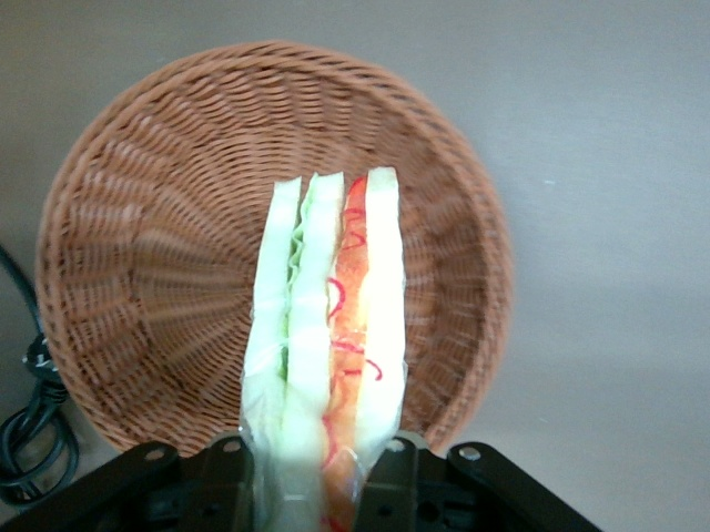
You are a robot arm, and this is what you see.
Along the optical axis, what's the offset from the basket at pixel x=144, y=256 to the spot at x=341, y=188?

-125 mm

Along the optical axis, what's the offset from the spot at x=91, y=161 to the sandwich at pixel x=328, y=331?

-128 mm

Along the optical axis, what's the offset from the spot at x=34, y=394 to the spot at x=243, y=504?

-224 mm

